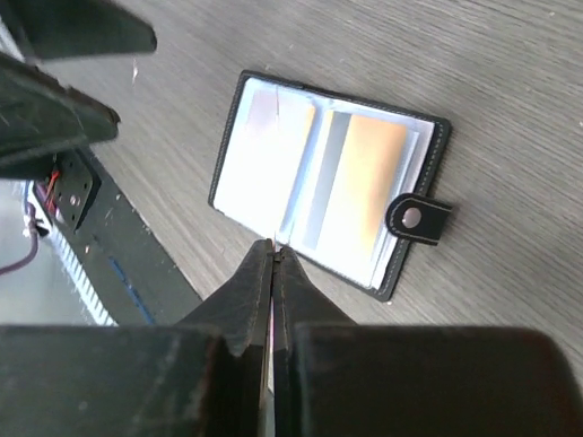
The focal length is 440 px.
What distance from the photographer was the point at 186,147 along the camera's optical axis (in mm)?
355

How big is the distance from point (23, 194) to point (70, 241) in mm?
146

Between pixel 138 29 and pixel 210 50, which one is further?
pixel 210 50

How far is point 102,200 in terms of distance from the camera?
43.5cm

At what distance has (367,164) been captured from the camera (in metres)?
0.246

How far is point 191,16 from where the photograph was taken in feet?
1.155

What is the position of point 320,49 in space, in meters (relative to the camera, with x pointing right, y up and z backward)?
(0.018, 0.107, -0.274)

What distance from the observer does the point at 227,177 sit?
1.031 feet

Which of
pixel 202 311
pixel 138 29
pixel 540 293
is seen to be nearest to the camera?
pixel 202 311

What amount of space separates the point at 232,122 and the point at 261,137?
0.034 m

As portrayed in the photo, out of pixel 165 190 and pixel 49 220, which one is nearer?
pixel 165 190

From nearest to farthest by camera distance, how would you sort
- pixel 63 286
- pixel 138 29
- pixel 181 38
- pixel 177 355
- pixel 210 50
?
pixel 177 355 < pixel 138 29 < pixel 210 50 < pixel 181 38 < pixel 63 286

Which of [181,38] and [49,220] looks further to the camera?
[49,220]

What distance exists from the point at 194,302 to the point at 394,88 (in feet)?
0.717

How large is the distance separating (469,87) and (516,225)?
72 millimetres

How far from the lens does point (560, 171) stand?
197 millimetres

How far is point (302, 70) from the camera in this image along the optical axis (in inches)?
11.16

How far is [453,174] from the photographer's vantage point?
0.225m

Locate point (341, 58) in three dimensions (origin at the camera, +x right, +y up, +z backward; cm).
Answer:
(3.1, 9.8, -26.5)

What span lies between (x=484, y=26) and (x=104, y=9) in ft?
0.627

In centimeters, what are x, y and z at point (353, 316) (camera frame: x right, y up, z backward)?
(3.6, -5.7, -26.2)

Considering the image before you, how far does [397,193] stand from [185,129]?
19.5 cm

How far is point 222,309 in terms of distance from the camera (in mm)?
88
